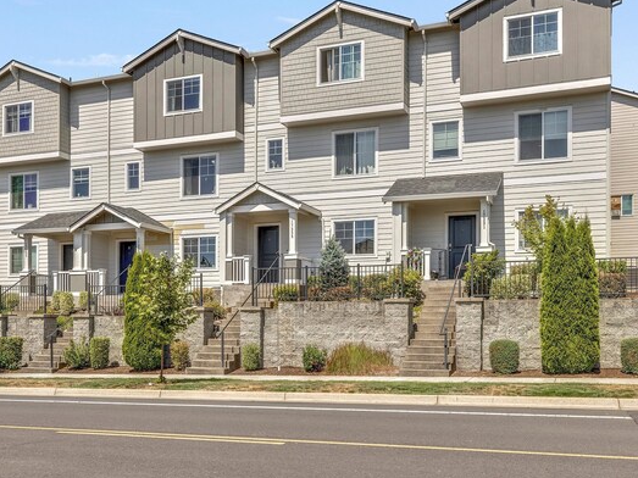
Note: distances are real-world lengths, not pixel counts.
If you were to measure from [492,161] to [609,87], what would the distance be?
4.34 meters

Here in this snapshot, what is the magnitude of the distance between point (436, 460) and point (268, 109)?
71.1ft

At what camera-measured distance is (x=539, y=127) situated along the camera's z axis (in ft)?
83.1

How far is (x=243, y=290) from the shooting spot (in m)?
26.7

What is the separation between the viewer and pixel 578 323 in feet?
60.5

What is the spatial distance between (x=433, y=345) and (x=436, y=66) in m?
11.0

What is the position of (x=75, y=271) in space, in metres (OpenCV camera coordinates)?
(-9.83, 1.30, 30.28)

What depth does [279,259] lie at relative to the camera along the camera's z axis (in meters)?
28.5

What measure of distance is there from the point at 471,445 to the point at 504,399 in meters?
5.04

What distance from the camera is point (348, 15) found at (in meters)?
27.2

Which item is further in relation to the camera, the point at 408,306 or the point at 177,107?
the point at 177,107

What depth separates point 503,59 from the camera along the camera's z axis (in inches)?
979

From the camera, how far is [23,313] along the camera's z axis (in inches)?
1101

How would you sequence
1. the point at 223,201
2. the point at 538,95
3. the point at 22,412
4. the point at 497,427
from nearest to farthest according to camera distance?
the point at 497,427, the point at 22,412, the point at 538,95, the point at 223,201

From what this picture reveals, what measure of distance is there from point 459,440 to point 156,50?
23660 mm

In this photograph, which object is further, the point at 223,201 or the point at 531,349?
the point at 223,201

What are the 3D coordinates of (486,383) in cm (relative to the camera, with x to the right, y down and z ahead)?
(375, 325, 1704)

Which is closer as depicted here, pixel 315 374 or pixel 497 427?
pixel 497 427

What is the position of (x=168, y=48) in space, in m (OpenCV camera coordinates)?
(-6.02, -7.66, 30.19)

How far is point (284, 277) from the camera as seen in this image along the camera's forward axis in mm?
27053

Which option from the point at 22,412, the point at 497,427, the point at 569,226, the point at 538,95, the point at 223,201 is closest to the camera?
the point at 497,427

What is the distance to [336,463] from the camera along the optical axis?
9234 millimetres

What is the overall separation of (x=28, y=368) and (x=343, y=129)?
1383cm
